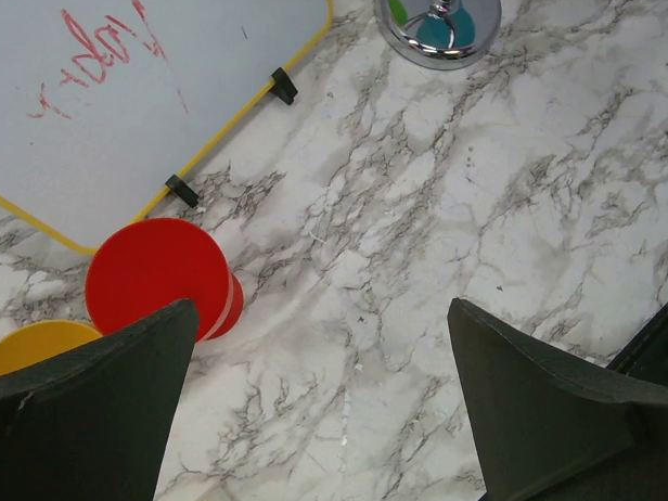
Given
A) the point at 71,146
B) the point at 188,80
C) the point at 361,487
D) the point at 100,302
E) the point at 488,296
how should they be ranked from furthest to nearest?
the point at 488,296 → the point at 361,487 → the point at 188,80 → the point at 71,146 → the point at 100,302

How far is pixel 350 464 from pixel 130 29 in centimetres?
42.3

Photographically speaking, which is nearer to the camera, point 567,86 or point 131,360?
point 131,360

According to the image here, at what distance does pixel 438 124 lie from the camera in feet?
1.552

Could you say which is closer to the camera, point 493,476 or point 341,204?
point 493,476

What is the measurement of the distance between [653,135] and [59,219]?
0.639m

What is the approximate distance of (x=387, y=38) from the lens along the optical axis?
482 millimetres

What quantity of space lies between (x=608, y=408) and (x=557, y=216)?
464 mm

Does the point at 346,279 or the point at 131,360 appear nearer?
the point at 131,360

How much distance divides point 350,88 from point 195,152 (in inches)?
7.22

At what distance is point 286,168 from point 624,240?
15.24 inches

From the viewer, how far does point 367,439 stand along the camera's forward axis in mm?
410

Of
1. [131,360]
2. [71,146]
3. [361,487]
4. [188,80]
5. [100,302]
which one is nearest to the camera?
[131,360]

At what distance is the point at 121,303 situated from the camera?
258mm

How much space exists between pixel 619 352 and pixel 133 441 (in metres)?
0.504

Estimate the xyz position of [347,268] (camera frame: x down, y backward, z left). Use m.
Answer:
(0.018, -0.436, -0.014)

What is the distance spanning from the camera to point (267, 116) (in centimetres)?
45.4

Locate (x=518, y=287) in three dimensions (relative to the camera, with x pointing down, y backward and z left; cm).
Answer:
(4.0, -45.1, -19.9)

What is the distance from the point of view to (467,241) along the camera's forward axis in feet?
1.489

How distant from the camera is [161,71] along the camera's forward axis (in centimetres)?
35.9

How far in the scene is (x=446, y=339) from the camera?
43.4 cm

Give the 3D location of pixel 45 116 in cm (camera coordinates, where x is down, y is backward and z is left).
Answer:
(-10.0, -31.9, 21.6)

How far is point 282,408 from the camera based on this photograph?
40.7 centimetres
